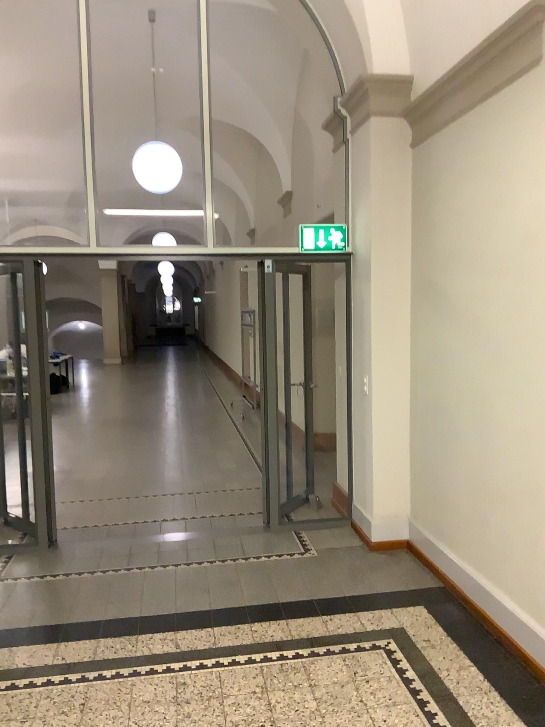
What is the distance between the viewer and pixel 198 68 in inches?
175

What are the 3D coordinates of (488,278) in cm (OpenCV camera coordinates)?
(114, -41, 317)

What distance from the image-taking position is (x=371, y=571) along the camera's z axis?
3.92 metres

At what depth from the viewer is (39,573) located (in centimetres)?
396

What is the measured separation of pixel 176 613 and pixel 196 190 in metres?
2.90

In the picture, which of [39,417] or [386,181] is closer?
[386,181]

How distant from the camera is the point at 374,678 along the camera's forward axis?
280 centimetres

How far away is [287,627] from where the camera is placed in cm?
326

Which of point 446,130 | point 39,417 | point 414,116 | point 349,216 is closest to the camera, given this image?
point 446,130

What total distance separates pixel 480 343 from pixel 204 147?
246 centimetres

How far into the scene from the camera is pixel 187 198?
452 cm

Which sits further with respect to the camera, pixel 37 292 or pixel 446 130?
pixel 37 292

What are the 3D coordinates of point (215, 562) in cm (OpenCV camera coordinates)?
(-38, 141, 411)

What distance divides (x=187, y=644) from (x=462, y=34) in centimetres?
358

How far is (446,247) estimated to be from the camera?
145 inches

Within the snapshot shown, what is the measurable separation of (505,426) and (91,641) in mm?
2412

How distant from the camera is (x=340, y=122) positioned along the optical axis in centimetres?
480

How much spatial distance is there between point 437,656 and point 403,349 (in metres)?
2.02

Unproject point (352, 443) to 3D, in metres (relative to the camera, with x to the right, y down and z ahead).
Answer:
(0.59, 0.64, 4.43)

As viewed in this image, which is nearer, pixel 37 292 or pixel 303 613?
pixel 303 613

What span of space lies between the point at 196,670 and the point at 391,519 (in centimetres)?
191

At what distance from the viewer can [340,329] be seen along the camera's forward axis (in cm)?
465

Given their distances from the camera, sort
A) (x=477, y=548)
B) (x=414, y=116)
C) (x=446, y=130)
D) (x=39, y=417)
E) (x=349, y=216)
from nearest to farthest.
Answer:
(x=477, y=548), (x=446, y=130), (x=414, y=116), (x=349, y=216), (x=39, y=417)
